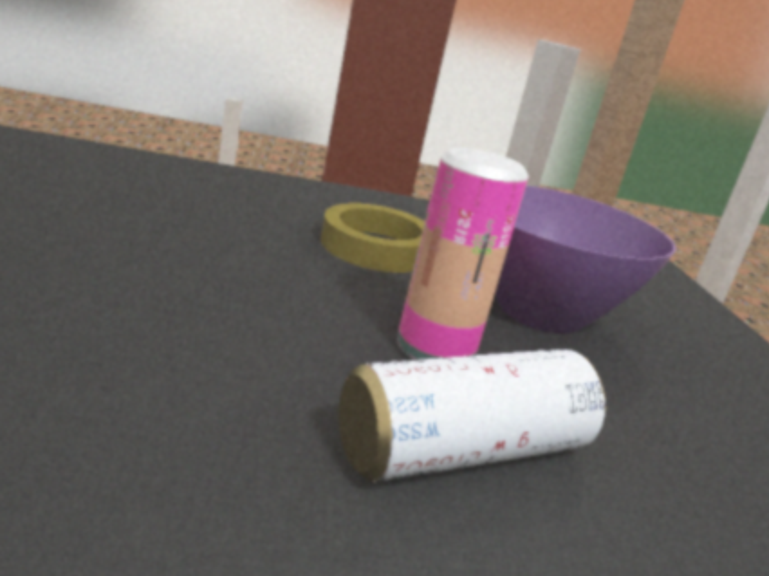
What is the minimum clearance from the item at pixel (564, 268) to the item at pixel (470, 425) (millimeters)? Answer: Around 83 millimetres.
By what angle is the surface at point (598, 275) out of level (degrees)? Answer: Around 69°.
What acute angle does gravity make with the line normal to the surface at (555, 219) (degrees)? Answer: Around 67°.
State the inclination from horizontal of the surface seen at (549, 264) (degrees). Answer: Around 69°.
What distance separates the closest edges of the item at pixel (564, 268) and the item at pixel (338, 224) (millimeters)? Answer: Around 48 millimetres.
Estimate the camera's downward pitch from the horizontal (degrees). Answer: Around 24°.
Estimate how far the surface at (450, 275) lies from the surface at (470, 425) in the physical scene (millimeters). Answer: Around 108 millimetres.
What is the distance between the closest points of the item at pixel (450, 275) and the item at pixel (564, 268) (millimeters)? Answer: Around 30 millimetres.
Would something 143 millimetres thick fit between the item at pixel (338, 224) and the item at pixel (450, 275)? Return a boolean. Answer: False
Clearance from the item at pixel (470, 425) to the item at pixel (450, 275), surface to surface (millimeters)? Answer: Around 39 millimetres.
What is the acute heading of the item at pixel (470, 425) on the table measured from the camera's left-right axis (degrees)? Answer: Around 25°.
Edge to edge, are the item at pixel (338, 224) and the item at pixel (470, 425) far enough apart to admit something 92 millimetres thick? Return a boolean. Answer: True
